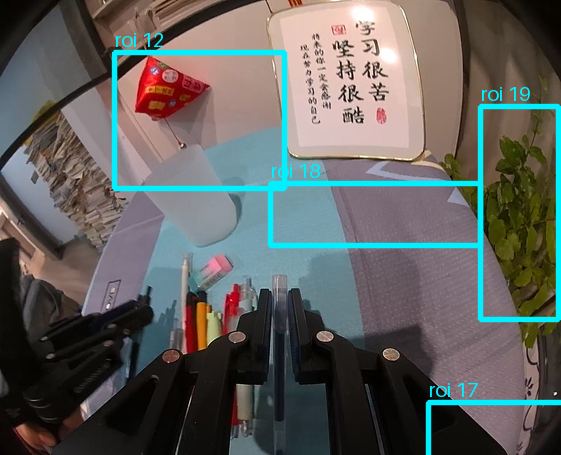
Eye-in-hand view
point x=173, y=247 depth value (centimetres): 26.3
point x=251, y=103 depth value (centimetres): 51.8
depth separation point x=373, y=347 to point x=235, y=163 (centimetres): 20.9
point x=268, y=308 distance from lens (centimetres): 10.0
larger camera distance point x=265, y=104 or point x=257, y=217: point x=265, y=104
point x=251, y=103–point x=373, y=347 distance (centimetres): 61.8
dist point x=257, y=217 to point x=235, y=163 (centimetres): 14.6
